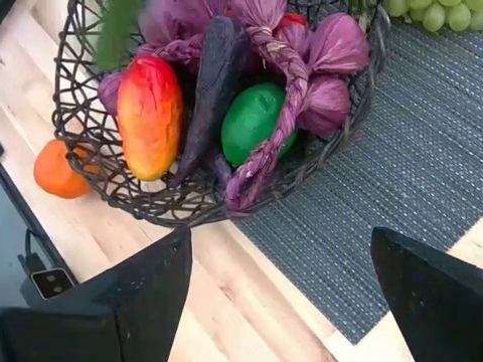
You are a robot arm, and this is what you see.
Forward gap along the approach axis between gripper tips and the basket at (98, 181)?
A) 17.9cm
B) 25.1cm
A
How far left or right should I steer the arm to line up with the basket at (98, 181)?
A) left 15.3cm
B) right 15.3cm
A
